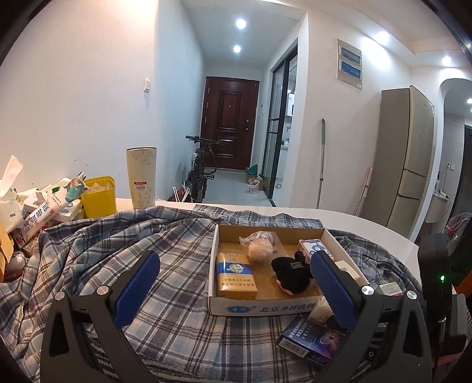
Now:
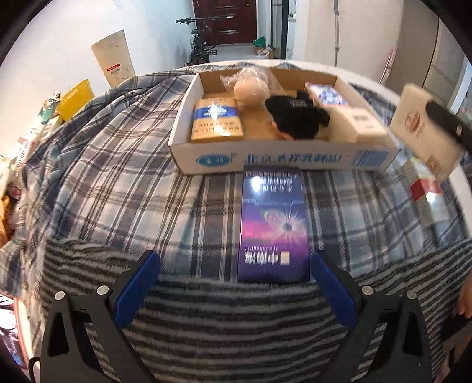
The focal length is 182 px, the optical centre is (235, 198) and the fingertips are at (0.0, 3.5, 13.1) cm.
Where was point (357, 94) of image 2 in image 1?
[340, 245]
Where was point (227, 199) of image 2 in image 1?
[245, 335]
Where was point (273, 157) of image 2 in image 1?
[279, 308]
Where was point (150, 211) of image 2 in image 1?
[183, 336]
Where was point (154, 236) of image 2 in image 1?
[187, 355]
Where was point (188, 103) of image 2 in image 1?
[214, 256]
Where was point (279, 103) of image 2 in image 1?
[283, 264]
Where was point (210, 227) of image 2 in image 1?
[234, 352]
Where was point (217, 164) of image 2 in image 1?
[240, 311]
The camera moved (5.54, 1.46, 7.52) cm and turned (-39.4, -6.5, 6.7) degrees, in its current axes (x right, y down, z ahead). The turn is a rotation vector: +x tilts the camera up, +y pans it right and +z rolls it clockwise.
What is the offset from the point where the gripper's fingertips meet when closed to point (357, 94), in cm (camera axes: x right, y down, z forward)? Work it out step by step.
Match in image 1: (340, 245)
Lens distortion: too large to triangulate
Estimated depth ≈ 18.8 cm
Right of the camera ≈ 17.9 cm
Down from the camera ≈ -15.4 cm
Offset = (right, down, depth) - fingertips = (17.9, -15.4, 18.8) - (0.0, 3.5, 13.1) = (17.9, -18.9, 5.7) cm
Would closing now pinch that exact spot? no
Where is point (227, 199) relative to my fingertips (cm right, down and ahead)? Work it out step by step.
Match in image 1: (245, 335)
Lens distortion: too large to triangulate
Estimated depth ≈ 16.6 cm
Right of the camera = (x - centre x) * depth / focal length = (227 - 235) * 16.6 / 182 = -0.7 cm
Down from the camera = (y - centre y) * depth / focal length = (199 - 198) * 16.6 / 182 = 0.1 cm
Offset = (right, down, depth) - fingertips = (-0.7, 0.1, 16.6) - (0.0, 3.5, 13.1) = (-0.7, -3.4, 3.5) cm
Would closing now pinch that exact spot? no
